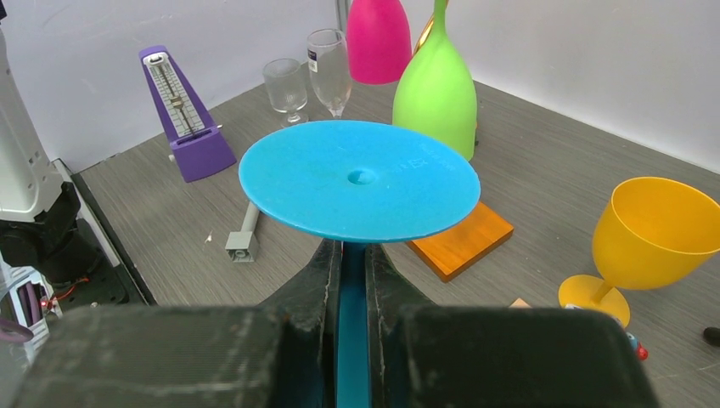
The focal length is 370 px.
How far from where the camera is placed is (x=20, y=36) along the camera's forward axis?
22.83 inches

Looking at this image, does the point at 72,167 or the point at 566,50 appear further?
the point at 72,167

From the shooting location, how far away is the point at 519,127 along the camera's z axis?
0.658 meters

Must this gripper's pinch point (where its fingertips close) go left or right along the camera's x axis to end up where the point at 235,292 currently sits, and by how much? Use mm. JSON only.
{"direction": "left", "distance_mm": 161}

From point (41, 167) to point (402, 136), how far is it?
1.435 ft

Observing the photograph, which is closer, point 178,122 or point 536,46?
point 178,122

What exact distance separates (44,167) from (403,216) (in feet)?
1.529

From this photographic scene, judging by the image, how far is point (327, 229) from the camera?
0.300 ft

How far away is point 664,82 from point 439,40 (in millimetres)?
471

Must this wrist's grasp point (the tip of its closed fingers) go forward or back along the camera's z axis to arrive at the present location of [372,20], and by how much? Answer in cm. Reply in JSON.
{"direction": "forward", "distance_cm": 26.2}

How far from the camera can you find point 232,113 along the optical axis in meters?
0.761

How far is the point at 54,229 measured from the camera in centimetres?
42.2

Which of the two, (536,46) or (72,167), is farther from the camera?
(72,167)

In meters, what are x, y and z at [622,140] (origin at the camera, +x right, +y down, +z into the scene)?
(0.439, -0.109, 0.612)

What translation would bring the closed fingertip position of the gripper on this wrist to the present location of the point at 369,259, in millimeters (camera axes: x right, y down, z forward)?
(5, 0, -34)

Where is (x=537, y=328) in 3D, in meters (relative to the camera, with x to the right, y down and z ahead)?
(0.016, 0.011, 0.034)

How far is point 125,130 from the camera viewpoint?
756 mm

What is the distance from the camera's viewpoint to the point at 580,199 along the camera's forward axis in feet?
1.751

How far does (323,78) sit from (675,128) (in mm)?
558

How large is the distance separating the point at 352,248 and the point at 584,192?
1.769ft

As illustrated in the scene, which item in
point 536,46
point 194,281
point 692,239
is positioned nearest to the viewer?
point 692,239

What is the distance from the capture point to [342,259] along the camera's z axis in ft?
0.385

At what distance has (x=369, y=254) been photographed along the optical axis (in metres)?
0.121

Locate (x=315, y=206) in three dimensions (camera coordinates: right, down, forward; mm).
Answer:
(-13, 0, 101)

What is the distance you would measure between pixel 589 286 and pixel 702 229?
0.150m

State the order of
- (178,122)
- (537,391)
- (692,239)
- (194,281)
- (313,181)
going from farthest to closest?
(178,122), (194,281), (692,239), (313,181), (537,391)

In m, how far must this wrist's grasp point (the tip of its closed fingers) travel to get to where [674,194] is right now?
0.332
